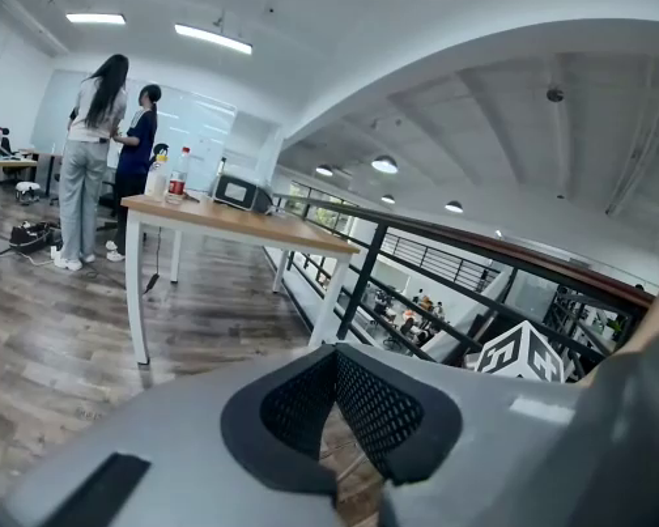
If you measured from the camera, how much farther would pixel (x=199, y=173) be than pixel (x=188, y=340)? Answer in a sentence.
Pixel (x=199, y=173) is farther by 2.13 m.
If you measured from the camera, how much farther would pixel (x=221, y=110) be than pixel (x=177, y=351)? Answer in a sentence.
Pixel (x=221, y=110) is farther by 1.99 m.
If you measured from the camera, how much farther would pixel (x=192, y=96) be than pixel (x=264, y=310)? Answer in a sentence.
Pixel (x=192, y=96) is farther by 0.90 m.
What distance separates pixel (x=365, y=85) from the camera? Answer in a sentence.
It's 1.41 m away.
